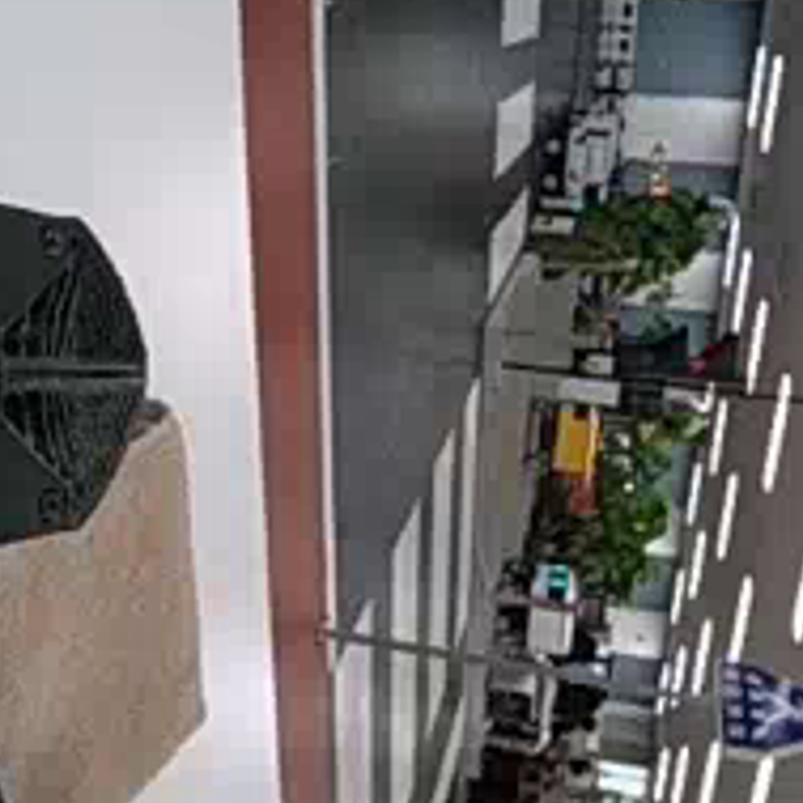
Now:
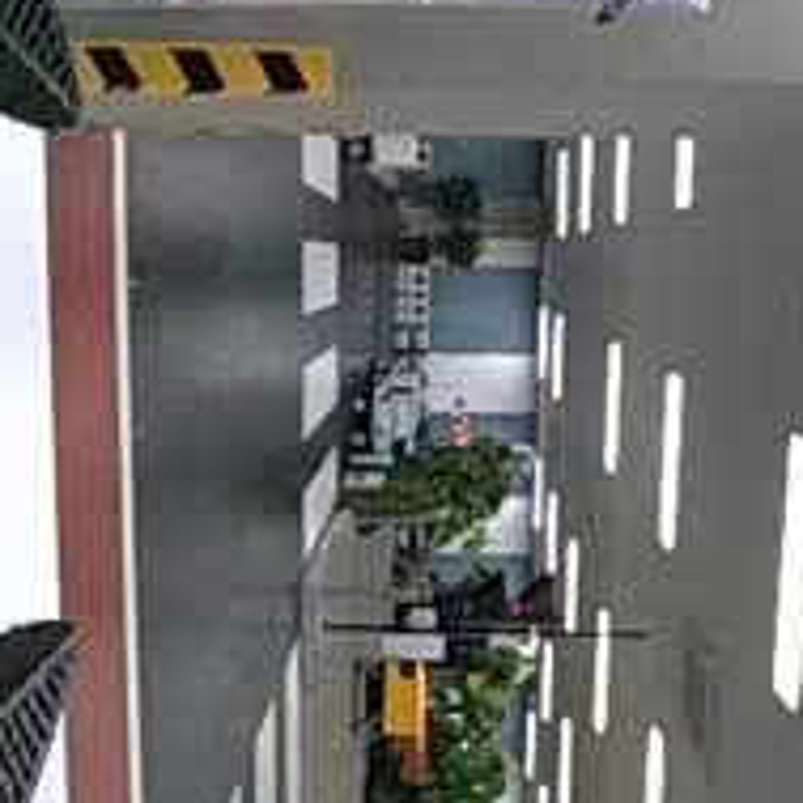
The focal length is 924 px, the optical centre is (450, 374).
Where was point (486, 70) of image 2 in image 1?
out of view
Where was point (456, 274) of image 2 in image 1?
[668, 4]
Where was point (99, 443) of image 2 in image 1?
[297, 172]
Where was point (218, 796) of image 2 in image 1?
[400, 507]
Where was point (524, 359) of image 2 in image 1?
[733, 104]
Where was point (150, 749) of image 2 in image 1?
[341, 461]
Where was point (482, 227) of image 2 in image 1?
out of view
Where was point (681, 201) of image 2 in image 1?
out of view
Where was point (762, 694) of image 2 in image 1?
out of view
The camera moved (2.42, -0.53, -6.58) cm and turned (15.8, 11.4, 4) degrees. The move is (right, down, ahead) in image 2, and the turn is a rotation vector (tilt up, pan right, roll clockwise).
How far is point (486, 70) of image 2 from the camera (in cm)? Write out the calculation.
In image 1: out of view, so can't triangulate
Depth by eye ≈ 204.7 cm
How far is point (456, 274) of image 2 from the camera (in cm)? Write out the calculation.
In image 1: (668, 4)
Lens distortion: small
Without the rotation = (668, 4) rotated by (-15.8, -11.4, -4) degrees = (456, 275)
Parallax in y = 275 - 274 = 1 px, too small to triangulate
Depth by eye ≈ 1145.7 cm
